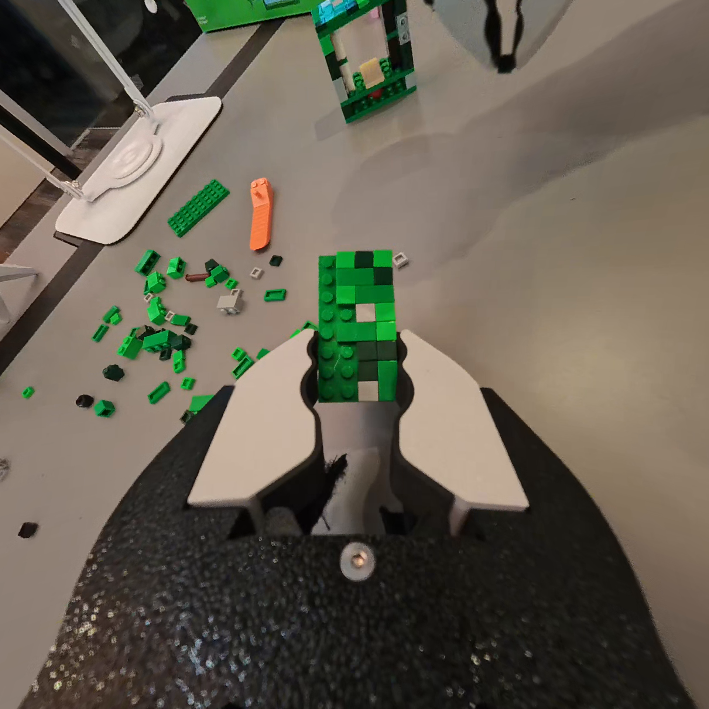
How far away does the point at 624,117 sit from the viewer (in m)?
0.18

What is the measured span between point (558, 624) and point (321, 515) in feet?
0.40

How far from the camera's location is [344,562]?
50 millimetres

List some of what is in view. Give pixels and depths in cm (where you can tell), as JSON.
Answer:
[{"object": "long green plate assembly", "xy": [355, 303], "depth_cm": 12.3}, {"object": "green frame-shaped build", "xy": [366, 61]}, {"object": "grey table", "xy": [499, 268], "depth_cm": 16.8}, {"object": "orange brick separator", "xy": [262, 213], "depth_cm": 24.7}]

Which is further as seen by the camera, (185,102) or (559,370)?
(185,102)

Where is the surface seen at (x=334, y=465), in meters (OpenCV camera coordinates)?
(-0.011, 0.058, 0.156)

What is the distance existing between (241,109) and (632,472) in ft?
1.52

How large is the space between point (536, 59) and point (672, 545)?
1.015ft

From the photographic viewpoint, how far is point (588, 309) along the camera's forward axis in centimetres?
14.5

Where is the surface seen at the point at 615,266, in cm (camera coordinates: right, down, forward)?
(13.0, -4.4, 14.9)

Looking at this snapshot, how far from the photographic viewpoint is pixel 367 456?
0.500ft

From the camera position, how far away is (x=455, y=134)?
218 millimetres

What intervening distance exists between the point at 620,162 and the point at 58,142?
4.03 metres

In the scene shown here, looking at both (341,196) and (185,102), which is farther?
(185,102)

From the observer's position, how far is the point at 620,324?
5.44 inches

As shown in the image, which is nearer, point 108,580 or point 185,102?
point 108,580

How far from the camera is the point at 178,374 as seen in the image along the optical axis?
0.21 metres

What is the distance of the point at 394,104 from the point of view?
25.4 centimetres
